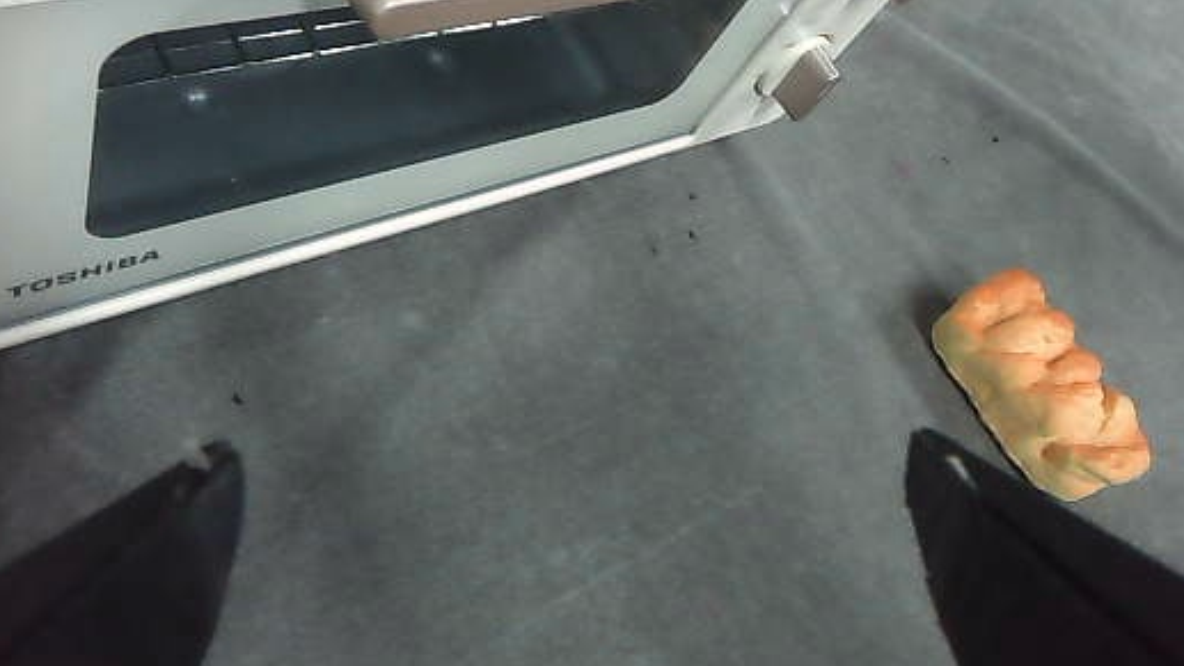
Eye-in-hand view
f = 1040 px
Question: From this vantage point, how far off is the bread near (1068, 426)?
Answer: Around 45 cm.

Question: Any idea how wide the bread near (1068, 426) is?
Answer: Around 6 cm.

